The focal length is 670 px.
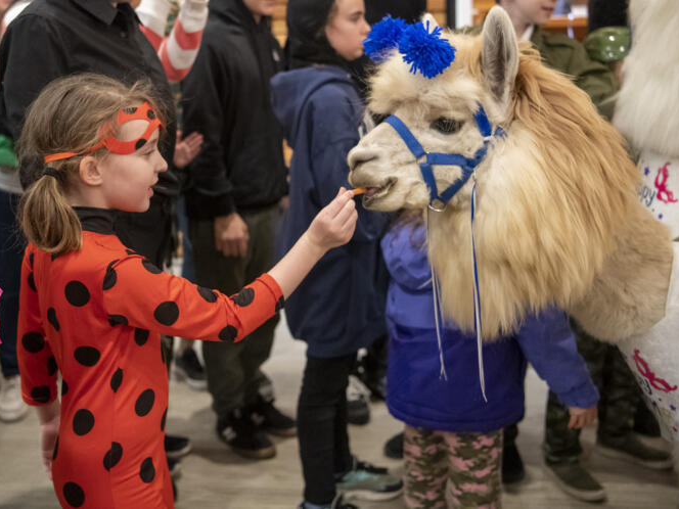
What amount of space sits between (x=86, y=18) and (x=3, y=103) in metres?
0.45

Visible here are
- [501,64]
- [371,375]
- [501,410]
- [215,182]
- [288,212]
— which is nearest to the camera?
[501,64]

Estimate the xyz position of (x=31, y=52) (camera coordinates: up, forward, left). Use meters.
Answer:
(0.54, 1.80, 0.82)

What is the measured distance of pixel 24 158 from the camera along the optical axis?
5.10ft

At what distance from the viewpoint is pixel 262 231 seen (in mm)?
2953

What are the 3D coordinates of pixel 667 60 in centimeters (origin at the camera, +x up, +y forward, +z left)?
(53, 181, -90)

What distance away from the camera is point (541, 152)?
1.34 metres

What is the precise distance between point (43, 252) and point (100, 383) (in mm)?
312

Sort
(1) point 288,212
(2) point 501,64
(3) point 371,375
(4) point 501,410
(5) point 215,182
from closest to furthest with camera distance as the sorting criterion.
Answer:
(2) point 501,64 < (4) point 501,410 < (1) point 288,212 < (5) point 215,182 < (3) point 371,375

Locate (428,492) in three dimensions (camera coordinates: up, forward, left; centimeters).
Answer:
(-72, 202, -27)

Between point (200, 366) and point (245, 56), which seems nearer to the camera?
point (245, 56)

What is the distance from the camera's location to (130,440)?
4.67 ft

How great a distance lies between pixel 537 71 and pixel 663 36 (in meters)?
0.68

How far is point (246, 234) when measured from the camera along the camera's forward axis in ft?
9.24

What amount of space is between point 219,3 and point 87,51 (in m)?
1.03

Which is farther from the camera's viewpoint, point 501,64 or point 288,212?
point 288,212

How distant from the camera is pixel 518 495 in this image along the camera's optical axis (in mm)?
2543

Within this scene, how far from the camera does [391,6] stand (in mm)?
3046

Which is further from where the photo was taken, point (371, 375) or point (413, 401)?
point (371, 375)

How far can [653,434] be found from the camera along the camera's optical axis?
9.50ft

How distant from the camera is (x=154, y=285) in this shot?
1335mm

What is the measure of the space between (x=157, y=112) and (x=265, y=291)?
51 centimetres

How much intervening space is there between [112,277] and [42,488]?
1.80m
